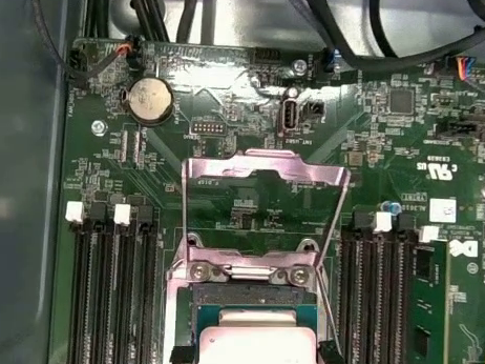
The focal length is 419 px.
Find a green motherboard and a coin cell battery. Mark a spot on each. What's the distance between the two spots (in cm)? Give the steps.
Green motherboard: at (402, 144), depth ≈ 20.5 cm
Coin cell battery: at (148, 98), depth ≈ 19.4 cm
Gap in the image plane ≈ 12.5 cm
Depth gap = 20.5 − 19.4 = 1.1 cm
Straight-line distance = √(gap in the image plane² + depth gap²) = √(12.5² + 1.1²) = 12.5 cm
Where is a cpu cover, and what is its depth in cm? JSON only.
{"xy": [266, 160], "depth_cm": 14.4}
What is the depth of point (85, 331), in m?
0.190
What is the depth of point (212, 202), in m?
0.198
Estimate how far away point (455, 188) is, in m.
0.205
